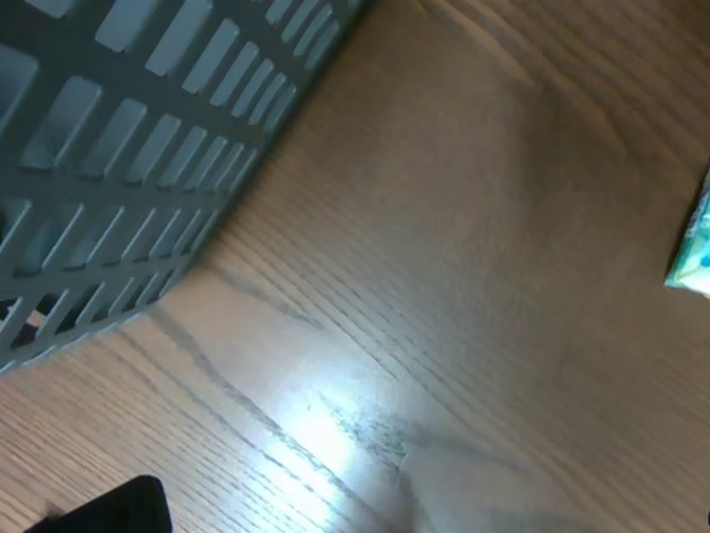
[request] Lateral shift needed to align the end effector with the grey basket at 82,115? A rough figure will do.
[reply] 10 centimeters left
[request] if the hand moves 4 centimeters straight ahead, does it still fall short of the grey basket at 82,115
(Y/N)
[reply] Y
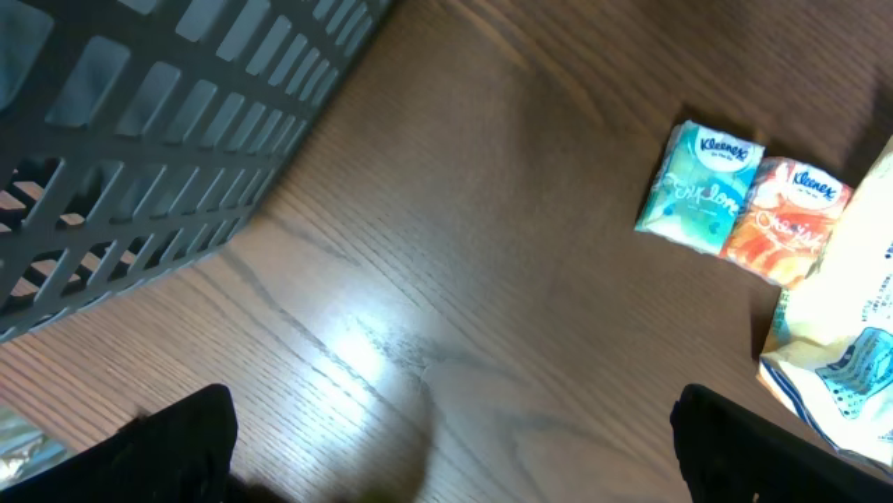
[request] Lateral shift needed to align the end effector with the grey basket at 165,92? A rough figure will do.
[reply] 10 centimeters left
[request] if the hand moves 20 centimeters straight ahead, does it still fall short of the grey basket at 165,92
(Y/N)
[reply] N
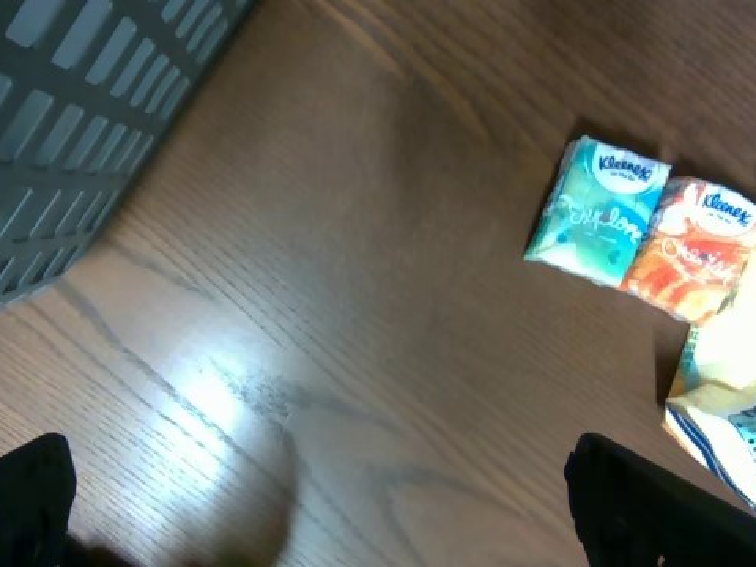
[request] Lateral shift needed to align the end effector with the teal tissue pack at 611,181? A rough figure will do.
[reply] 16 centimeters right
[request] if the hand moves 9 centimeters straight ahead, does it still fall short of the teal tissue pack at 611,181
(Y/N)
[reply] Y
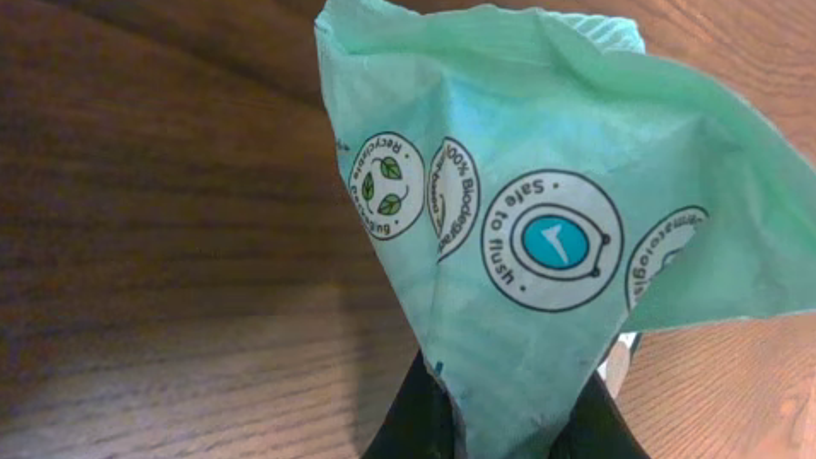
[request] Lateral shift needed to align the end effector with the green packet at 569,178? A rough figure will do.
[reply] 1 centimeter right
